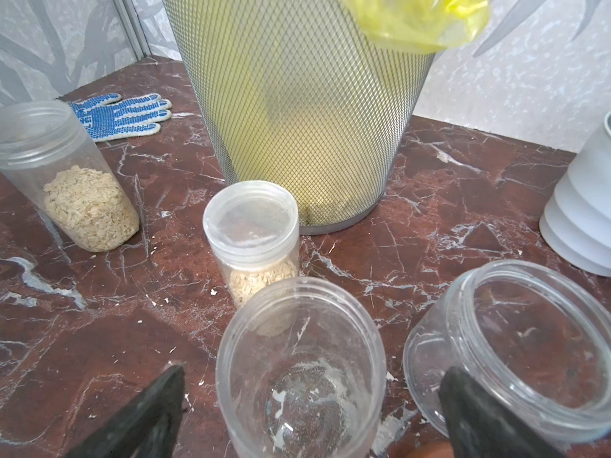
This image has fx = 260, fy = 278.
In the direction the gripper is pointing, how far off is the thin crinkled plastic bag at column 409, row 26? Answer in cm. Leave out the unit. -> 10.4
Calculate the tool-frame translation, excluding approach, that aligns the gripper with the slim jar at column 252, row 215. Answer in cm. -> 3.6 left; 2.7 up
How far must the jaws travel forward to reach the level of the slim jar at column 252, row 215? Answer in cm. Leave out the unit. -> 7.7
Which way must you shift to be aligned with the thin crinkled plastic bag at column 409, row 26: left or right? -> right
